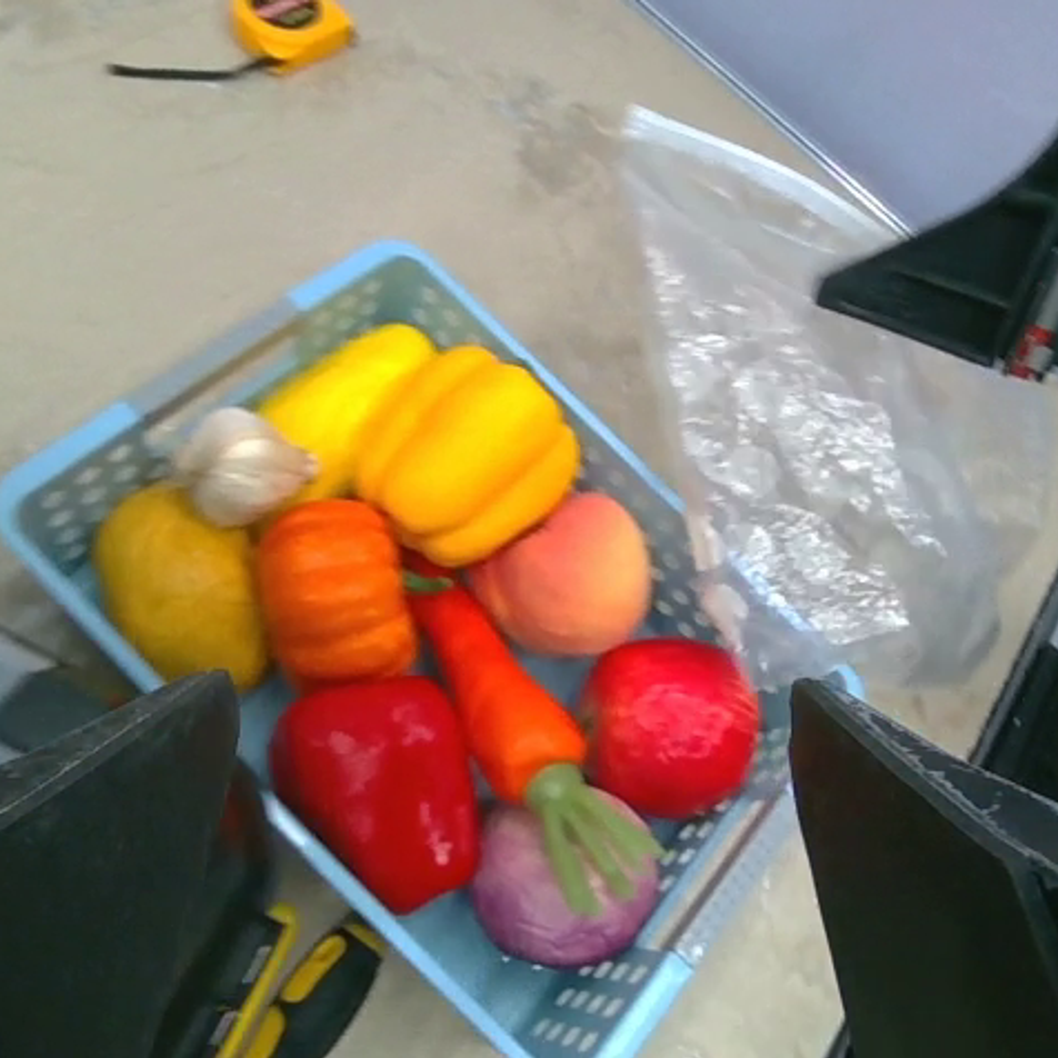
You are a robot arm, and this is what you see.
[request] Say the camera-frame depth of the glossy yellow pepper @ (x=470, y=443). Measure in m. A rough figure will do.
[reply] Roughly 0.38 m.
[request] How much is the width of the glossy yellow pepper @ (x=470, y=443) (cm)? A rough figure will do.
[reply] Roughly 8 cm.
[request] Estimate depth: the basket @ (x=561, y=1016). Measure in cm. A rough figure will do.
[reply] Roughly 37 cm.
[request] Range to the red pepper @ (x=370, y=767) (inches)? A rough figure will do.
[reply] Roughly 14 in.
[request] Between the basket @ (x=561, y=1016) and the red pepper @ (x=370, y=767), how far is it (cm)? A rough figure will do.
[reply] Roughly 12 cm.
